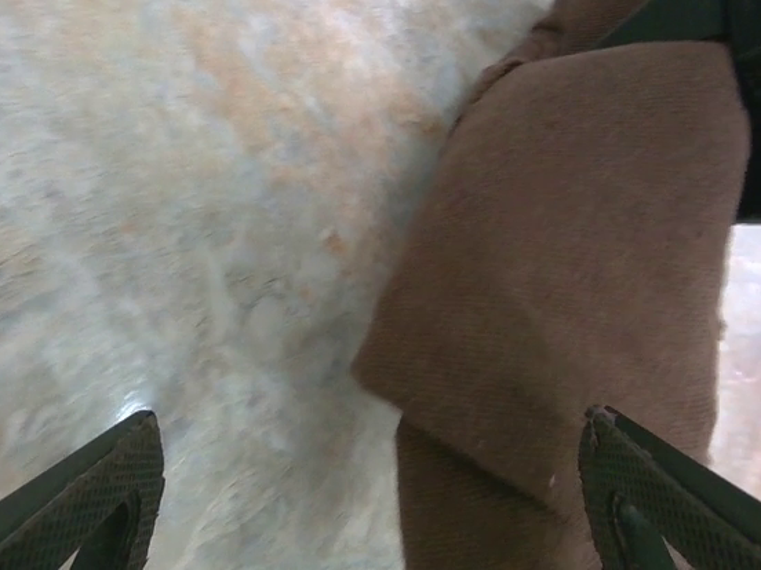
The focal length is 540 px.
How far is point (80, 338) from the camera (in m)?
0.118
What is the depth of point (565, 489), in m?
0.104
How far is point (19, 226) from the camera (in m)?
0.112
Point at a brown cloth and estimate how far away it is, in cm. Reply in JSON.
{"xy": [553, 291], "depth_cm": 11.4}
